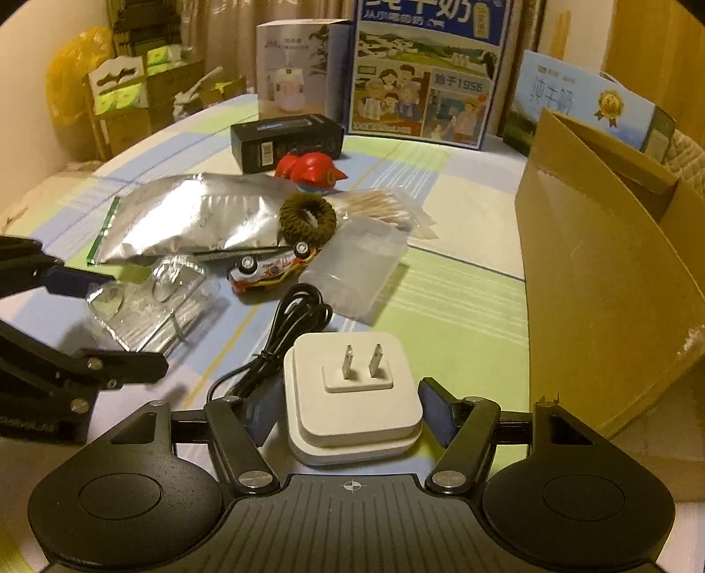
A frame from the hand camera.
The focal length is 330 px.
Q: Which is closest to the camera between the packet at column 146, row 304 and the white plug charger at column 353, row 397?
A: The white plug charger
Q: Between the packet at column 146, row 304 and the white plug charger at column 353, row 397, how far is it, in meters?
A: Approximately 0.134 meters
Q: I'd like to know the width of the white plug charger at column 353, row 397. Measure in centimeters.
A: Approximately 5.3 centimeters
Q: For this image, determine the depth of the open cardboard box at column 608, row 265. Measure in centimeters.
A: Approximately 11.7 centimeters
